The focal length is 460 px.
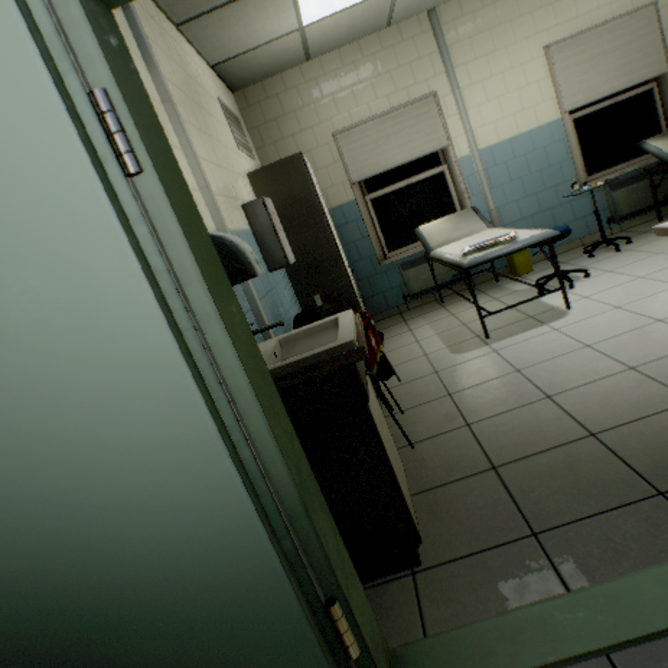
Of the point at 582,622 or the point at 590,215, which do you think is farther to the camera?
the point at 590,215

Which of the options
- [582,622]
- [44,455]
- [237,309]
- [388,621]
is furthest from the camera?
[388,621]

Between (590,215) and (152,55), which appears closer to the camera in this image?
(152,55)

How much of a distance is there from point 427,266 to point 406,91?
2.13m

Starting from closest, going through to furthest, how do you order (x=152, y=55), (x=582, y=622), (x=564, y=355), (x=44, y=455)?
(x=44, y=455), (x=582, y=622), (x=152, y=55), (x=564, y=355)

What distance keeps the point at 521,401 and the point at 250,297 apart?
1776 millimetres

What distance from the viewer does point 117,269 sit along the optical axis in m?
0.99

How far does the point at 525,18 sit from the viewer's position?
5.31 meters

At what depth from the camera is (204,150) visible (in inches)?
125

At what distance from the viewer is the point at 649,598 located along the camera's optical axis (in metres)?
1.38

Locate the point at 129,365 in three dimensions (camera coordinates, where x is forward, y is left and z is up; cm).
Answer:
(103, 45, -7)

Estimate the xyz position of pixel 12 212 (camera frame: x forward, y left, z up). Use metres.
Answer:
(0.95, 0.66, 0.25)

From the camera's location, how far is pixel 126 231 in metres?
0.98

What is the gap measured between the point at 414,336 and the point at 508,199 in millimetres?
2389

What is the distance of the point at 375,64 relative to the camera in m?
5.46

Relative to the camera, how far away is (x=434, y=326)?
4.97 meters

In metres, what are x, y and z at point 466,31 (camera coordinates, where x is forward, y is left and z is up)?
(5.35, -1.58, 3.60)

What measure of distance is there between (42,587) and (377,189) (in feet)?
18.4

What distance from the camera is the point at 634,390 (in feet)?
8.07

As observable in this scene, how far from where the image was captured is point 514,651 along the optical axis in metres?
1.39

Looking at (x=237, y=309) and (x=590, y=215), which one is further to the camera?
(x=590, y=215)

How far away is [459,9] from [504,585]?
603 cm

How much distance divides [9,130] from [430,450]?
2.38 metres
